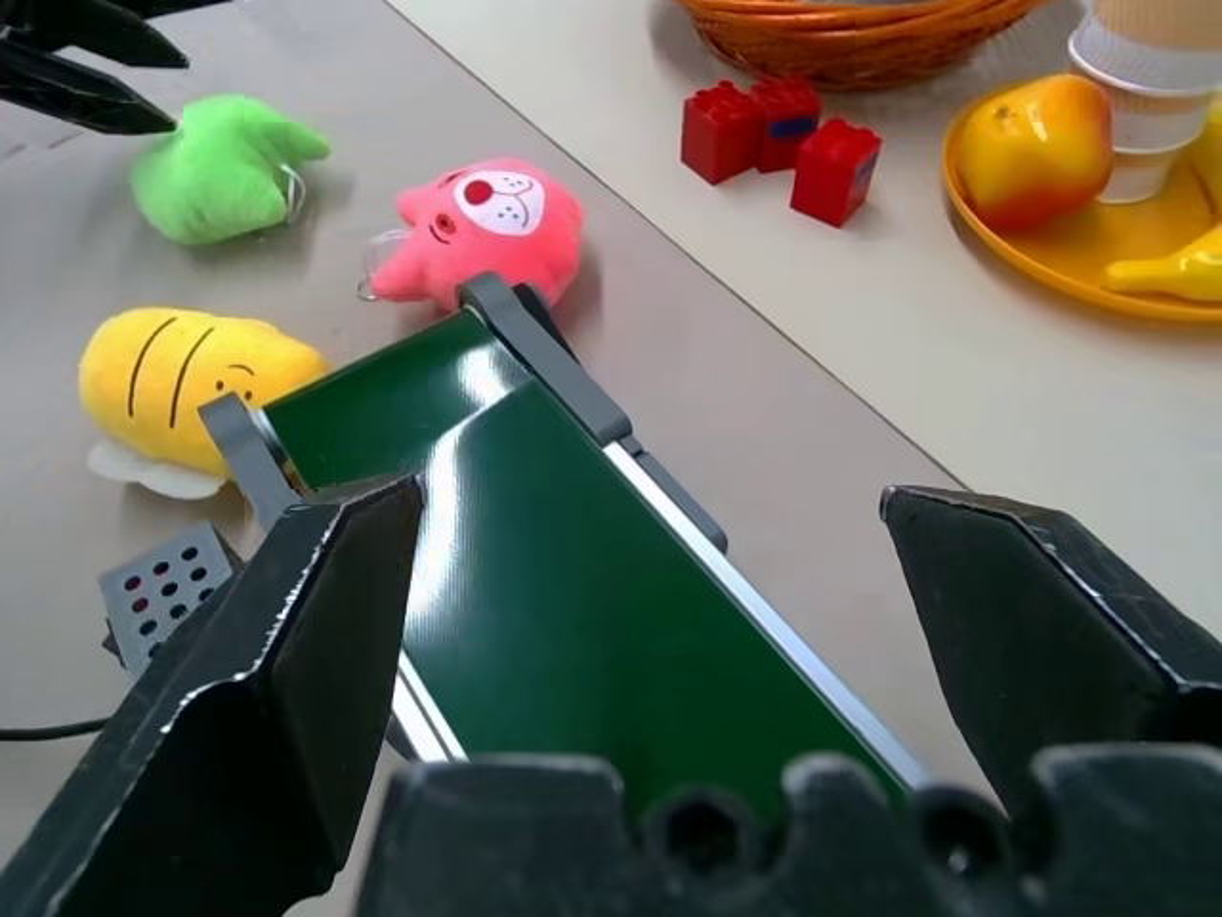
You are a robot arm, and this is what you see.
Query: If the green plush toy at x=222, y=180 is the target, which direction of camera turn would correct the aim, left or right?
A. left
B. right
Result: A
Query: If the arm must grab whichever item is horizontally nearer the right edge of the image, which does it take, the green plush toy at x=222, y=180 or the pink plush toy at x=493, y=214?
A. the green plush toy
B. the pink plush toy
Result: B
